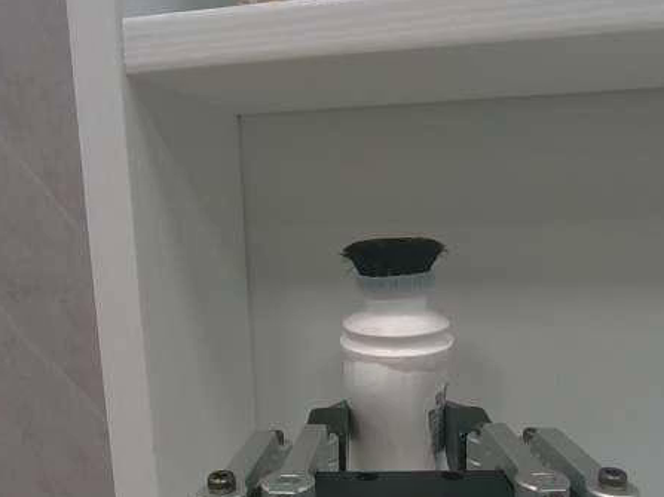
Query: Going by depth from the camera, is the spot at (5,95) the nearer one relative to the white bottle located at (394,370)? Answer yes or no.
Result: No.
Query: Please tell me the depth of the spot at (467,327) as seen from the camera. Report lengths in centimetres. Leave out the unit.
Result: 26.3
Query: The spot at (336,238) further away than the spot at (541,49)? Answer yes or no.
Result: Yes.
Query: Which lies at the greater depth: the spot at (575,346) or the spot at (17,22)?
Result: spot at (17,22)
Query: For this image, determine the depth of the spot at (658,312). Report lengths in centimetres. Leave out the unit.
Result: 24.3
Query: How far apart are the white bottle located at (394,370) and the spot at (17,22) in real space, point to point, in centimetres? Leave out the unit.
Result: 27.4
